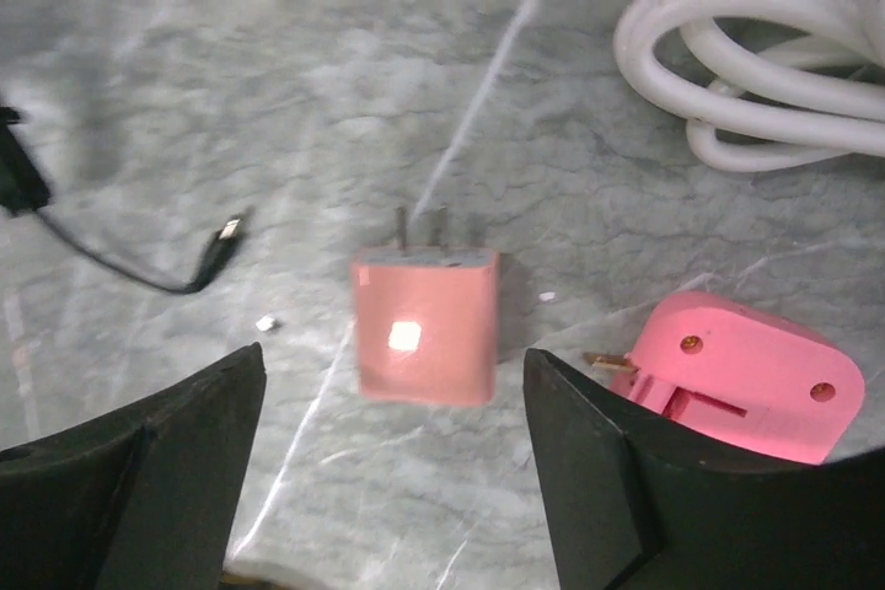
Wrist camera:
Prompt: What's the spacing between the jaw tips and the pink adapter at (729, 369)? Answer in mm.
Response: 92

